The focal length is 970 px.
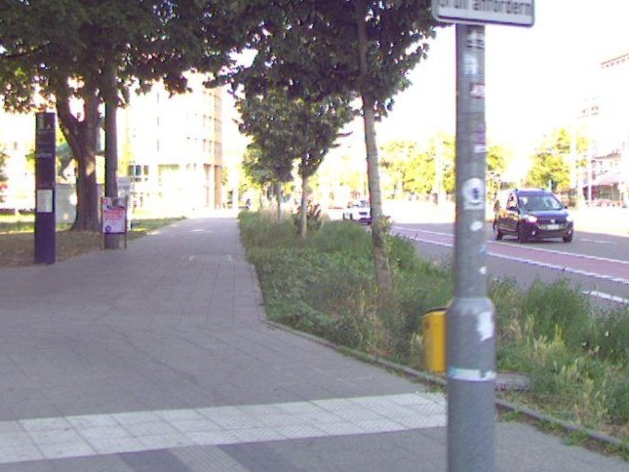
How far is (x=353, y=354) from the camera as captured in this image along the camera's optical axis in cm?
874

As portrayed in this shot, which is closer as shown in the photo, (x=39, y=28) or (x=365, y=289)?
(x=365, y=289)

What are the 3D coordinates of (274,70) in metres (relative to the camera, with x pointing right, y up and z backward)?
(-0.51, 1.96, -11.87)

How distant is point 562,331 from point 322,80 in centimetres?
462

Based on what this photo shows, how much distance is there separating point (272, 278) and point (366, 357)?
14.3ft

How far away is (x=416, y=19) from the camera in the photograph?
11.1 meters

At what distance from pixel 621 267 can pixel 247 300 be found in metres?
10.7

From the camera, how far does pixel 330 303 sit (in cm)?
1167

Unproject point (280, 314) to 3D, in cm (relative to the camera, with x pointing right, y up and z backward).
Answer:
(-40, -83, -1068)

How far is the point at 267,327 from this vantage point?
10.1m

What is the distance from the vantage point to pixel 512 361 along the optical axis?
8.38 m

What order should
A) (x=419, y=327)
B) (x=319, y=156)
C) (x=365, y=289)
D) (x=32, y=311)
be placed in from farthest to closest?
(x=319, y=156) > (x=365, y=289) > (x=32, y=311) > (x=419, y=327)

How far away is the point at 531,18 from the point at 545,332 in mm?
6517

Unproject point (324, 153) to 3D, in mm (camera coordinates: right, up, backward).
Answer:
(221, 2119, -25781)

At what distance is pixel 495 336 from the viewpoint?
885 cm

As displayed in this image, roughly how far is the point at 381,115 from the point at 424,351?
4.37 meters

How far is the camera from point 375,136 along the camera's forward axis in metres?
11.9

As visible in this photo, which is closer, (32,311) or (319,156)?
(32,311)

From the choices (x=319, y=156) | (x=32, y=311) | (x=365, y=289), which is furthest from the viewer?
(x=319, y=156)

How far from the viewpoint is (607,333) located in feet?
30.4

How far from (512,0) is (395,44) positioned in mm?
8700

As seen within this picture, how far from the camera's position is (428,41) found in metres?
12.0

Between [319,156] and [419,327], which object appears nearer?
[419,327]
